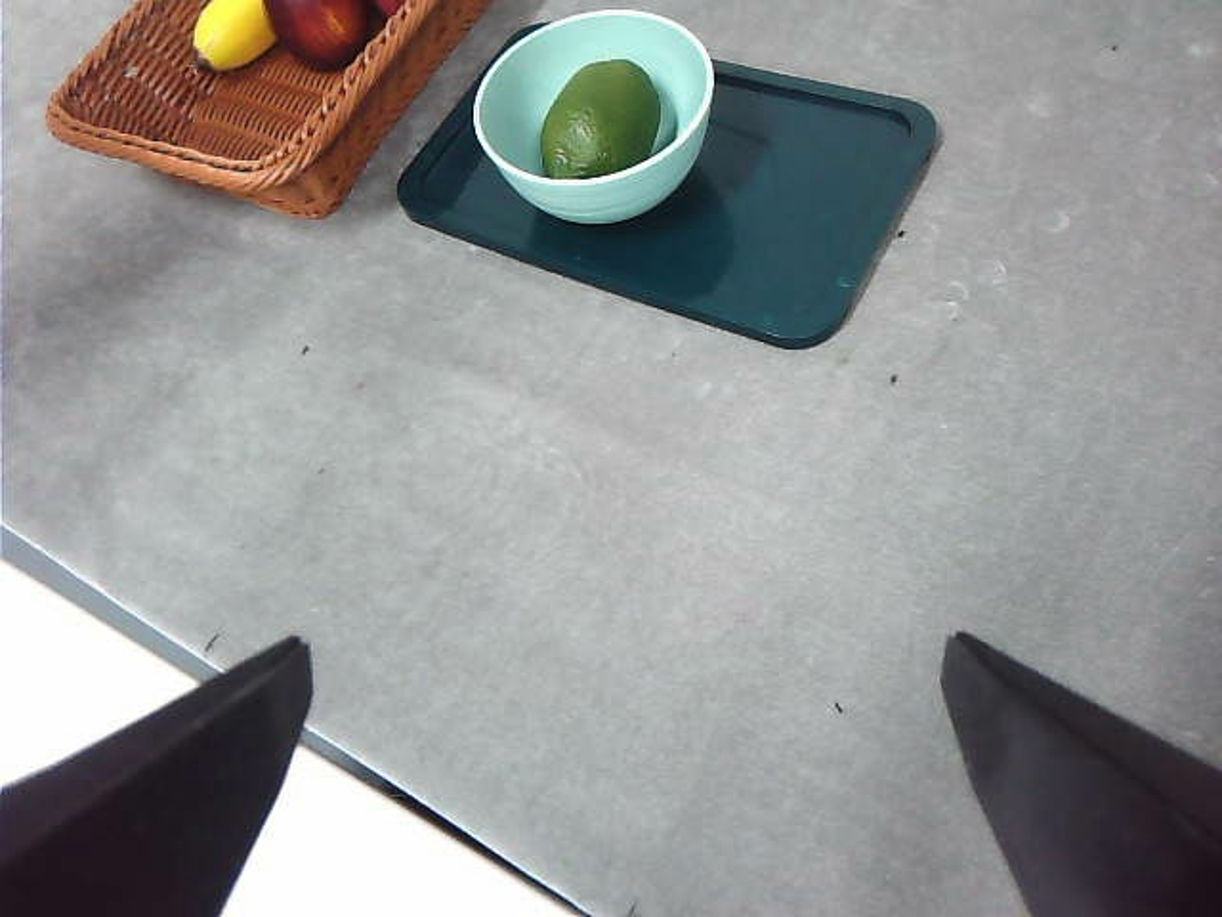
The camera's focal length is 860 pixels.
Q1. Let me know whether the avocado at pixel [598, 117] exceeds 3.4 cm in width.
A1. Yes.

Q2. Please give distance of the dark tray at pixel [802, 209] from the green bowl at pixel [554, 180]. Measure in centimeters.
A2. 13.2 cm.

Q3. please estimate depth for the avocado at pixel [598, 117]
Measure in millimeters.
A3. 419 mm.

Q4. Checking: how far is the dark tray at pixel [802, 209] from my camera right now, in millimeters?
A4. 447 mm.

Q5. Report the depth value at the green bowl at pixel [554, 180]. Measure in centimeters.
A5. 40.3 cm.

